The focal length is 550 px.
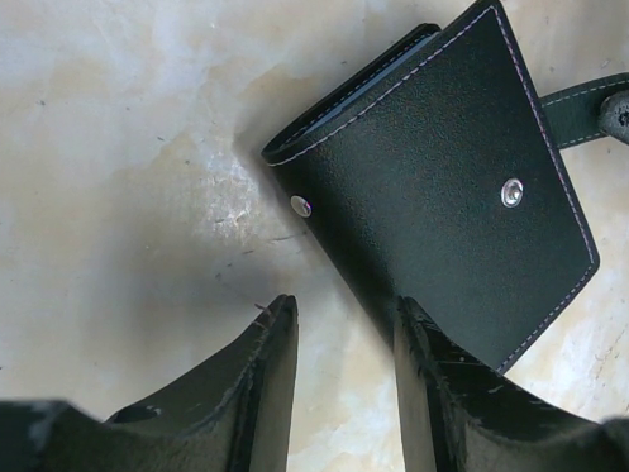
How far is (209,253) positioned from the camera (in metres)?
0.14

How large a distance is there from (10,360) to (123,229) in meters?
0.04

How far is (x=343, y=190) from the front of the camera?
0.14m

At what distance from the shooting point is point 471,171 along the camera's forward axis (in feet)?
0.50

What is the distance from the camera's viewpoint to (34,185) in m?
0.12

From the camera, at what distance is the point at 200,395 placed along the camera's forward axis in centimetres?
8.3

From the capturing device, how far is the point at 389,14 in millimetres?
160

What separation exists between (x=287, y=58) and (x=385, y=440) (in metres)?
0.13

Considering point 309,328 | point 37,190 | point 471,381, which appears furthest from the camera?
point 309,328

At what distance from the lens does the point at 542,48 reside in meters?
0.20

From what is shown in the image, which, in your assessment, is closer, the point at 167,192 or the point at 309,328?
the point at 167,192

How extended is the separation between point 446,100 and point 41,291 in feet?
0.36

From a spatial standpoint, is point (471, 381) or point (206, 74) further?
point (206, 74)

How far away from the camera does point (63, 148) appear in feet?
0.40

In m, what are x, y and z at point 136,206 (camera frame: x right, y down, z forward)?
(-0.042, -0.007, 0.132)

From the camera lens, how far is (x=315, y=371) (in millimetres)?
167

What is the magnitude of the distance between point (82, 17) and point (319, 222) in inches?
2.80

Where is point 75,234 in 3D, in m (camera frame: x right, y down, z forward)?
(-0.054, 0.000, 0.127)

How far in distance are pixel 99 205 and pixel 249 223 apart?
3.8 centimetres

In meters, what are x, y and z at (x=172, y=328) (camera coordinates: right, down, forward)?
(-0.036, 0.024, 0.142)

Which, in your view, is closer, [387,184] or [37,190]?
[37,190]

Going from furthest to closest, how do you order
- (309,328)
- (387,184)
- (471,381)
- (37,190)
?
1. (309,328)
2. (387,184)
3. (37,190)
4. (471,381)

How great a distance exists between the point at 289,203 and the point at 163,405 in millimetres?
83
